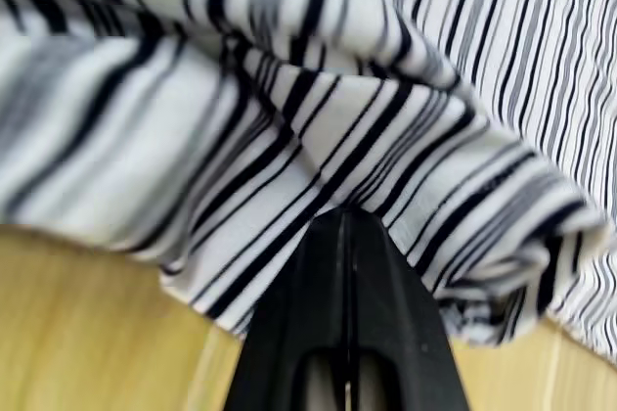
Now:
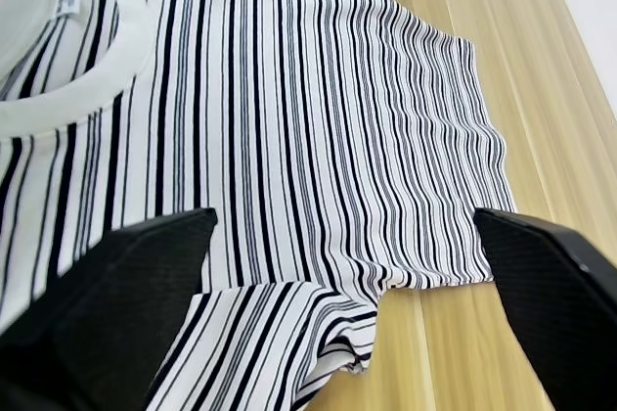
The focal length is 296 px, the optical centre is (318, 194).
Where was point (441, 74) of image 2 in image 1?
out of view
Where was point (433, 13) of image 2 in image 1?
out of view
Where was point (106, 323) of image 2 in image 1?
on the gripper
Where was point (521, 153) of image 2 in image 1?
out of view
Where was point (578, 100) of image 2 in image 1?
out of view
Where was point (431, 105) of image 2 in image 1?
out of view
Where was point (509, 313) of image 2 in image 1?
on the gripper
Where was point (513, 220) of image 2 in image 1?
on the gripper
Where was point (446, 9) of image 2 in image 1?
out of view
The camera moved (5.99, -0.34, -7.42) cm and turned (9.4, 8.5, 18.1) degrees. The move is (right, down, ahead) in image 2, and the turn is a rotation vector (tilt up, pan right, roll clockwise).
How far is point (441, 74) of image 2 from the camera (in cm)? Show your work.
Same point in image 1: out of view, so can't triangulate
Depth by eye ≈ 37.0 cm
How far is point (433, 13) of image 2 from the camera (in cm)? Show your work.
Same point in image 1: out of view, so can't triangulate
Depth by eye ≈ 41.0 cm
